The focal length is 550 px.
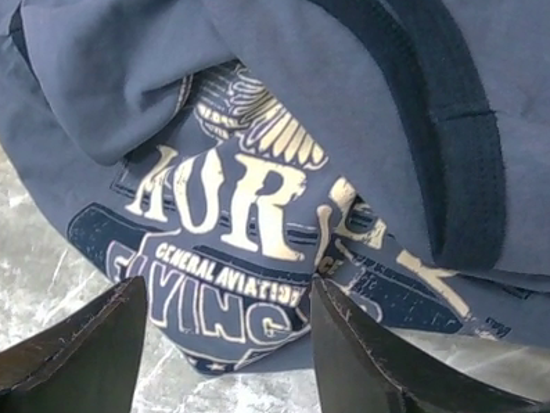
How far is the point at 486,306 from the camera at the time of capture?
0.190 metres

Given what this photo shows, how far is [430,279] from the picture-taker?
19.6cm

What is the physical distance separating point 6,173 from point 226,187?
18.9 cm

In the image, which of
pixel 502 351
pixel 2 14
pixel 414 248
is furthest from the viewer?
pixel 2 14

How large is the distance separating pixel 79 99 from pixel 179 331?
0.112m

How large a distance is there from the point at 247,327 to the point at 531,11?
0.145 meters

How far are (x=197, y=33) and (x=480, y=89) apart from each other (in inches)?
4.25

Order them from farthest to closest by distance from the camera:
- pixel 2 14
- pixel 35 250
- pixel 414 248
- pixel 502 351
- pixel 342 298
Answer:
pixel 35 250
pixel 2 14
pixel 502 351
pixel 414 248
pixel 342 298

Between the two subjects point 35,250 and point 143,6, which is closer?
point 143,6

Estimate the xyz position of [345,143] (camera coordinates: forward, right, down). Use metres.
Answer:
(0.187, 0.024, -0.021)

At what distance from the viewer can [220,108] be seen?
223 millimetres

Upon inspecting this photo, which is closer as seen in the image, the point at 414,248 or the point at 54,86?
the point at 414,248

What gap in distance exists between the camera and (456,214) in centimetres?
16.1

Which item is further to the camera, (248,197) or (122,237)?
(122,237)

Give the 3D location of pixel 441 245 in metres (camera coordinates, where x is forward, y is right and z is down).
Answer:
(0.167, 0.050, 0.012)

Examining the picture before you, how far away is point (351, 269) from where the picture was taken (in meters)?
0.201

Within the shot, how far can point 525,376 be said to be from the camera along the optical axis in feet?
0.725

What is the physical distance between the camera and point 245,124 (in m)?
0.221

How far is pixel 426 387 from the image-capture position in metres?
0.077

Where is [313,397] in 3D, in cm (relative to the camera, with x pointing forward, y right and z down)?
(25.2, 1.8, 8.9)

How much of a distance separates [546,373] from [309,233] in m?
0.115

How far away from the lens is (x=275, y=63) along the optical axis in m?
0.192

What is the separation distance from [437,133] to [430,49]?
0.030m
